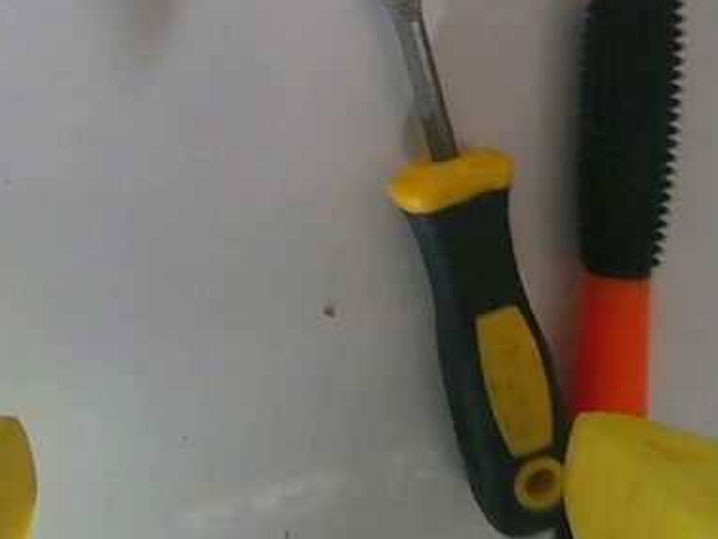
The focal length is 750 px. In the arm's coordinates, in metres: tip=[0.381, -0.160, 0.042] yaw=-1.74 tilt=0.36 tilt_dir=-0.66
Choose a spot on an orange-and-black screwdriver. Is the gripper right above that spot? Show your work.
Orange-and-black screwdriver: at (623, 197)
Going straight down, the gripper lands at: (273, 385)
Offset right in the image ~ 0.050 m
Offset up in the image ~ 0.029 m
Image right, in the arm's axes = (cos(yaw), sin(yaw)) = (cos(-1.74), sin(-1.74)) = (-0.168, -0.986)
Image up, in the arm's axes = (-sin(yaw), cos(yaw)) = (0.986, -0.168)
Move = offset right * image right + offset up * image up = 0.050 * (-0.168, -0.986) + 0.029 * (0.986, -0.168) = (0.020, -0.054) m
New position = tip + move = (0.381, -0.160) + (0.020, -0.054) = (0.401, -0.214) m
Length of the move = sqrt(0.020**2 + (-0.054)**2) = 0.058 m
Lined up (within 0.02 m)? 0.058 >= 0.02, so no
